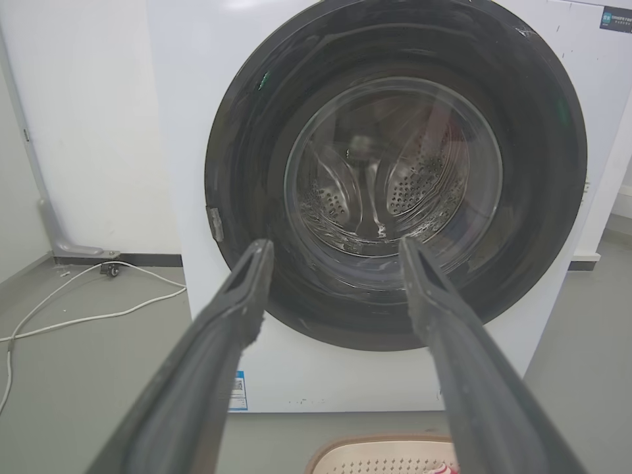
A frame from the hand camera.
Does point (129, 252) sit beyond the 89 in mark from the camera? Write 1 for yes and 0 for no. 0
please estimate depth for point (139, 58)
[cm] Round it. 92 cm
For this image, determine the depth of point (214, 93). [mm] 401 mm
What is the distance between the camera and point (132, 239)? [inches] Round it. 47 in
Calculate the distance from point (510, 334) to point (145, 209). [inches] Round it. 44 in
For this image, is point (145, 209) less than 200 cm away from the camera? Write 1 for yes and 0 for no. 1
